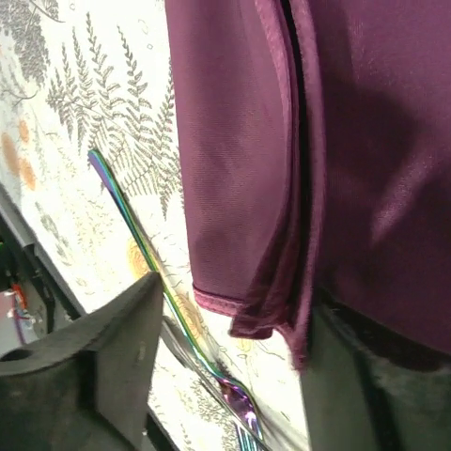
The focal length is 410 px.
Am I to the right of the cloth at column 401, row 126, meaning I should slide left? Nope
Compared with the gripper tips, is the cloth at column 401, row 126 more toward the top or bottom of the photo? Top
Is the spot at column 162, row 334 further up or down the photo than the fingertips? Down
